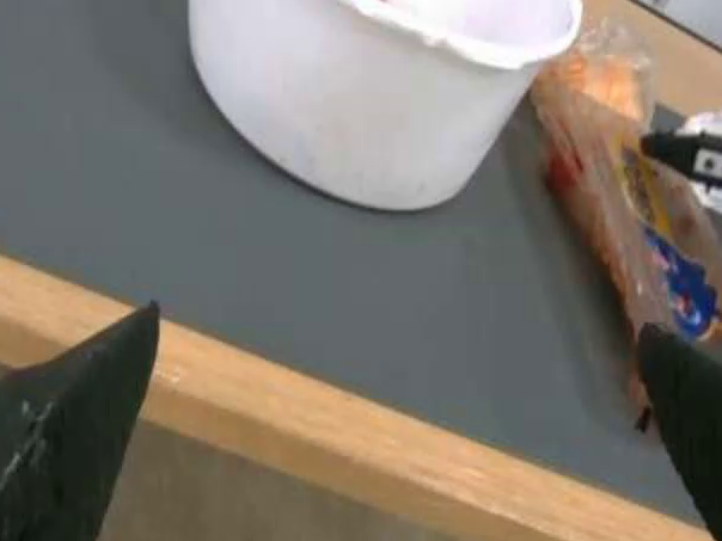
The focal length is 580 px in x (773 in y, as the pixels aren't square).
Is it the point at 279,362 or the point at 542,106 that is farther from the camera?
the point at 542,106

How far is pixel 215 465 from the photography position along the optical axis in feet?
3.284

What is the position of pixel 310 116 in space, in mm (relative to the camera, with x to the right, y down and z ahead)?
(-25, -54, 280)

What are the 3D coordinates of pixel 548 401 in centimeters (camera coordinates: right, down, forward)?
(9.3, 4.9, 29.0)

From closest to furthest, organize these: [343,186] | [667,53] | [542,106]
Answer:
[343,186], [542,106], [667,53]

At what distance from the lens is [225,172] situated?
299mm

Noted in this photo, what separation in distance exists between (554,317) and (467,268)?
5.4 cm

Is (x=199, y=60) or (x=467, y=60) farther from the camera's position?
(x=199, y=60)

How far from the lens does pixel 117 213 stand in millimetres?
261

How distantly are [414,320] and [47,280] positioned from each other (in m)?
0.163

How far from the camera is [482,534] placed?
249 millimetres

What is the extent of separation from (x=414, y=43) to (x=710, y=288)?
0.232m

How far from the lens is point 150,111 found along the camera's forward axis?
0.303m

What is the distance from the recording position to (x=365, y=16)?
23.7 cm

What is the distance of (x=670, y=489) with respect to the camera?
0.928 ft

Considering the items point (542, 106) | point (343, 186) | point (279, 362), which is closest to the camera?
point (279, 362)

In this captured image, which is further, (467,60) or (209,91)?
(209,91)

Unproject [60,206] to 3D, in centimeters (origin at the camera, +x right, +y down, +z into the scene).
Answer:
(-13.1, -2.1, 25.2)

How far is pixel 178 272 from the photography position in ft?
0.832

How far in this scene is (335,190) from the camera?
0.310 meters

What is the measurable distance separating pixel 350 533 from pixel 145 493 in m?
0.352

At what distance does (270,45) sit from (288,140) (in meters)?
0.039

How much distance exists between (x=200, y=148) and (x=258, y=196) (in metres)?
0.036
